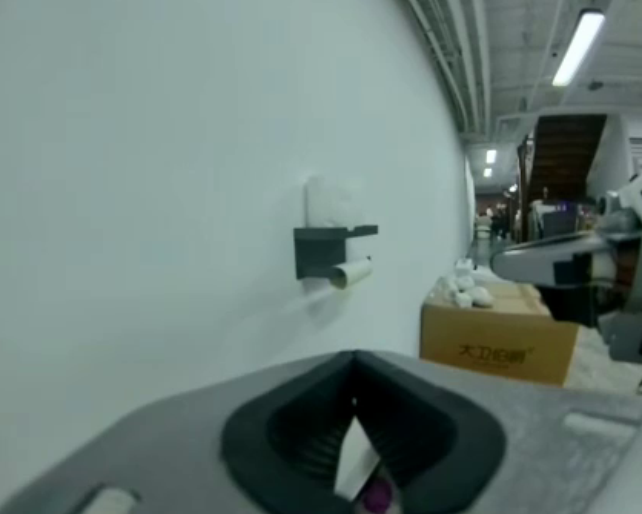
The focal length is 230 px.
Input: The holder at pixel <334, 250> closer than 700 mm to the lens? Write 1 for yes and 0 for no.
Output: 1
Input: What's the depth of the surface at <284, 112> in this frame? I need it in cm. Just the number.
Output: 36
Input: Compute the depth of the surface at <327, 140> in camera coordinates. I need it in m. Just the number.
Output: 0.46
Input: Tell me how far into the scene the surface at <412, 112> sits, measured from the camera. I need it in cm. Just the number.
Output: 95
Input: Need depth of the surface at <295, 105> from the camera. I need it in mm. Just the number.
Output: 372
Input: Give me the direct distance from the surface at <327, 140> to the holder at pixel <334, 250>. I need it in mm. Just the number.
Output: 238
